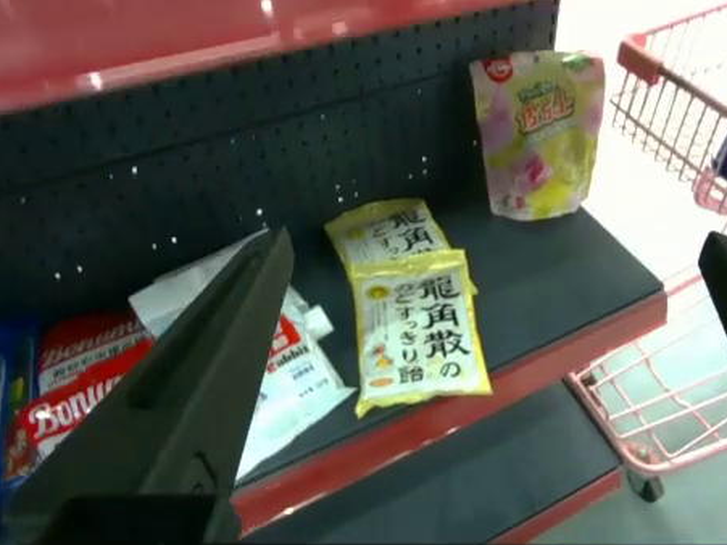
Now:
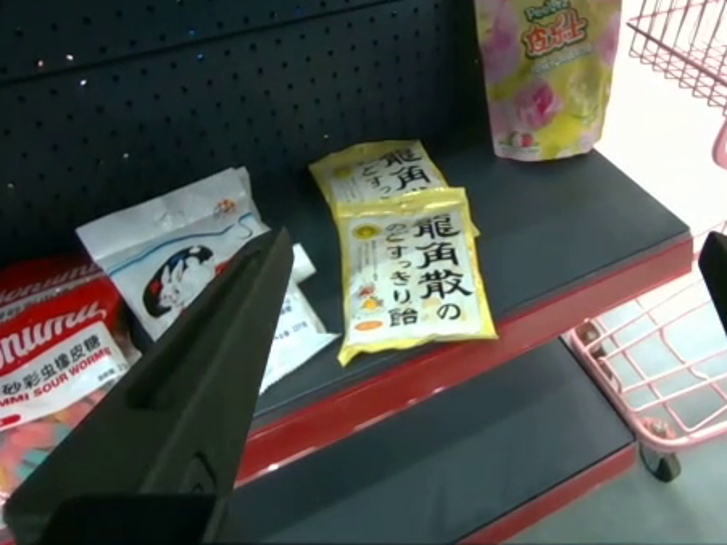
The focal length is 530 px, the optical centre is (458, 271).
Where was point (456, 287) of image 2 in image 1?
[457, 347]
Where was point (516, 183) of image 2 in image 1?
[511, 240]
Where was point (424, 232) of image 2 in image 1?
[429, 294]
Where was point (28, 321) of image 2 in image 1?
[91, 380]
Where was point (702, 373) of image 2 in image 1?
[684, 401]
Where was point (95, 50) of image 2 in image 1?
[146, 144]
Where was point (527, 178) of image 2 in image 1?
[521, 235]
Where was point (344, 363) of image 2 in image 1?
[360, 416]
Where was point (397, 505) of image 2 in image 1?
[402, 525]
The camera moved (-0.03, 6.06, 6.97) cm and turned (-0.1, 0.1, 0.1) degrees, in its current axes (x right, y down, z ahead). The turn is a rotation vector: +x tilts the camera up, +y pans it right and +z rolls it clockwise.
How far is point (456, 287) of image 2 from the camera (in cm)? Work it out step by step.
In image 1: (457, 347)
Lens distortion: small
With the camera's turn undone = (457, 347) rotated by (0.1, -0.1, -0.1) degrees = (456, 346)
Disparity in y = 346 - 287 = 59 px
Pixels from centre = 346 - 271 = 75 px
Depth = (focal length * move down - pixels from centre * move ahead) / disparity = (530 * 6.06 - 75 * 6.97) / 59 = (3211.8 - 522.75) / 59 = 2689.05 / 59 = 45.6 cm
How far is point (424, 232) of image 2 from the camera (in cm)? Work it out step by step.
In image 1: (429, 294)
Lens distortion: small
With the camera's turn undone = (429, 294) rotated by (0.1, -0.1, -0.1) degrees = (428, 293)
Disparity in y = 293 - 232 = 61 px
Pixels from centre = 293 - 271 = 22 px
Depth = (focal length * move down - pixels from centre * move ahead) / disparity = (530 * 6.06 - 22 * 6.97) / 61 = (3211.8 - 153.34) / 61 = 3058.46 / 61 = 50.1 cm
